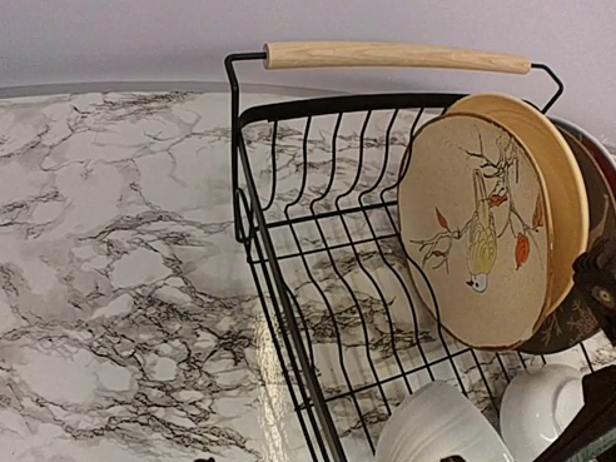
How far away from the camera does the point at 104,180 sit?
0.414 meters

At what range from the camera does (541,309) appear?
25.2 cm

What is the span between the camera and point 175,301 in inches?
14.36

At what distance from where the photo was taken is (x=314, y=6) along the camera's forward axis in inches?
17.65

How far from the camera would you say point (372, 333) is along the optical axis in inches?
15.13

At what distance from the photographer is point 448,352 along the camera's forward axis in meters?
0.386

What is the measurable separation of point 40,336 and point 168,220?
0.167m

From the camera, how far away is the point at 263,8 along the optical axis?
445mm

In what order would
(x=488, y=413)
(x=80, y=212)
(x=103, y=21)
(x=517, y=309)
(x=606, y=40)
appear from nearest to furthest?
(x=517, y=309), (x=488, y=413), (x=80, y=212), (x=103, y=21), (x=606, y=40)

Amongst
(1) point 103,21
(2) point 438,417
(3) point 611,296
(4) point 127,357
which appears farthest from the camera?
(1) point 103,21

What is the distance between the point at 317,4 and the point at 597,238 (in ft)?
1.256

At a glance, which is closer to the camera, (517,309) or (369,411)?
(517,309)

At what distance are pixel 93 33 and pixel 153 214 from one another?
25.4 centimetres

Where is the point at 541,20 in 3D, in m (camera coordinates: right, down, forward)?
(0.306, -0.287, 0.459)

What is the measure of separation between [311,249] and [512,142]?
21.9 centimetres

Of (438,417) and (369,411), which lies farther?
(369,411)

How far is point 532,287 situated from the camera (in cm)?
26.2

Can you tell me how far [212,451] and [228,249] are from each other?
7.34 inches

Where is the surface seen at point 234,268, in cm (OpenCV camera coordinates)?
(-6.9, 3.5, 39.2)

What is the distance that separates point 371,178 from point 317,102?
7.77 inches

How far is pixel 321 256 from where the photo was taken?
41.7cm

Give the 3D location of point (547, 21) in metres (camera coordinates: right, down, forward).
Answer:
(0.317, -0.288, 0.460)
